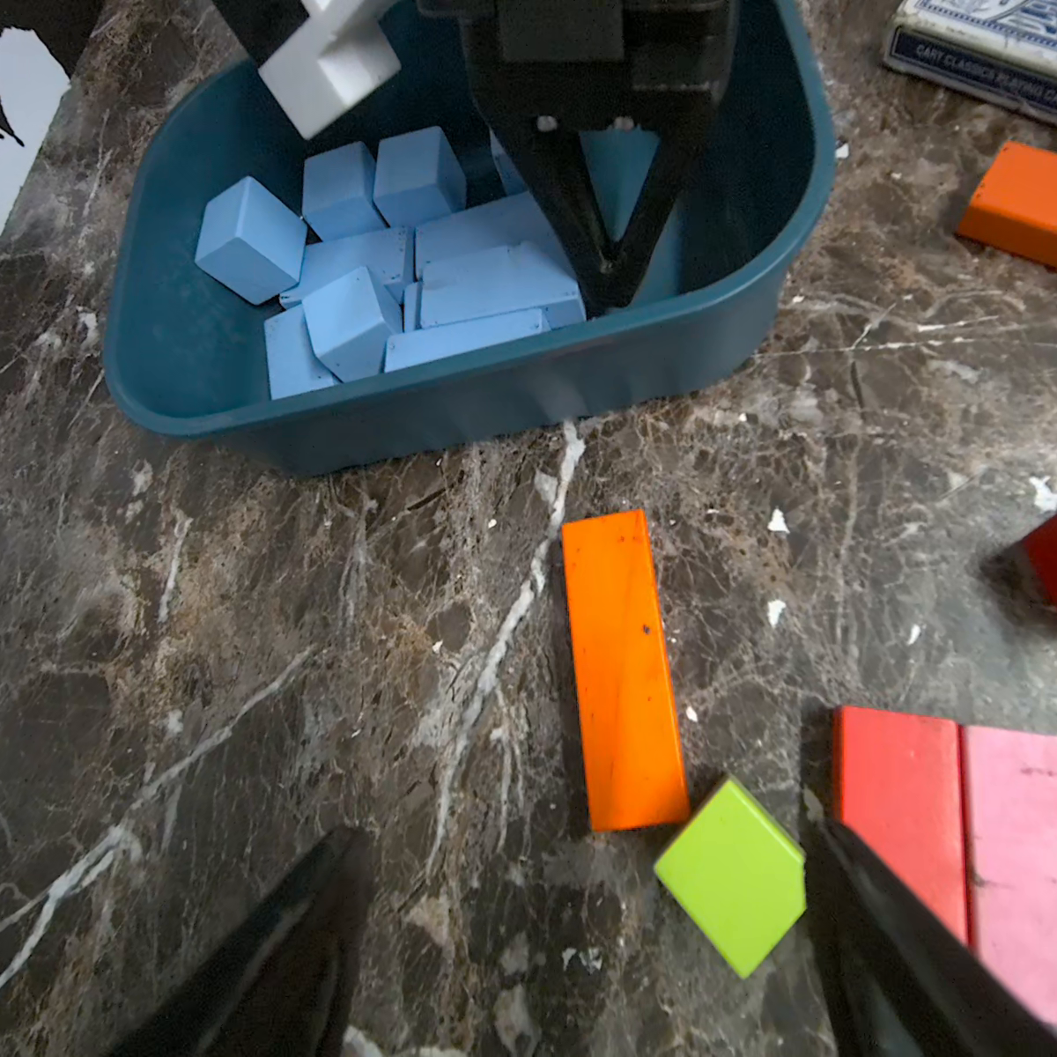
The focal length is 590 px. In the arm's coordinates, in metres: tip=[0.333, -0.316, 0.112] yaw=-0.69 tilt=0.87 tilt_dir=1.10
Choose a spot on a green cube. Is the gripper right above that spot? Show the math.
Green cube: at (729, 875)
Where the gripper would land: (650, 807)
Error right in the picture ≈ 0.021 m
Error up in the picture ≈ -0.013 m
Picture right, in the arm's axes = (cos(yaw), sin(yaw)) = (cos(-0.69), sin(-0.69)) = (0.771, -0.637)
Picture up, in the arm's axes = (-sin(yaw), cos(yaw)) = (0.637, 0.771)
Move = error right * picture right + error up * picture up = 0.021 * (0.771, -0.637) + (-0.013) * (0.637, 0.771) = (0.008, -0.023) m
New position = tip + move = (0.333, -0.316) + (0.008, -0.023) = (0.341, -0.339) m
Length of the move = sqrt(0.008^2 + (-0.023)^2) = 0.024 m
Lined up (within 0.02 m)? 0.024 >= 0.02, so no
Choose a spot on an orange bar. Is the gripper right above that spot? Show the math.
Orange bar: at (621, 668)
Where the gripper would land: (650, 807)
Error right in the picture ≈ -0.006 m
Error up in the picture ≈ 0.036 m
Picture right, in the arm's axes = (cos(yaw), sin(yaw)) = (cos(-0.69), sin(-0.69)) = (0.771, -0.637)
Picture up, in the arm's axes = (-sin(yaw), cos(yaw)) = (0.637, 0.771)
Move = error right * picture right + error up * picture up = -0.006 * (0.771, -0.637) + 0.036 * (0.637, 0.771) = (0.018, 0.032) m
New position = tip + move = (0.333, -0.316) + (0.018, 0.032) = (0.351, -0.284) m
Length of the move = sqrt(0.018^2 + 0.032^2) = 0.037 m
Lined up (within 0.02 m)? 0.037 >= 0.02, so no
